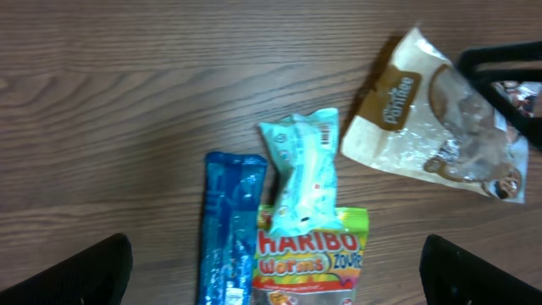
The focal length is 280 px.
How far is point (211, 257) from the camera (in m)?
0.27
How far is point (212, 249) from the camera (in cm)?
26.7
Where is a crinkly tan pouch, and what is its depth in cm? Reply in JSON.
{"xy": [428, 134], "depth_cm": 30.5}
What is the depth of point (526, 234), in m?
0.37
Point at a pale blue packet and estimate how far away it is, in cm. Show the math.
Position in the image: (301, 136)
Edge pixels: (298, 114), (309, 231)
Size in the image = √((309 − 298)² + (231 − 114)²) = 118 px
Actual size ≈ 12.1 cm
Distance = focal length × actual size ÷ size in the image = 280 × 12.1 ÷ 118 = 28.7 cm
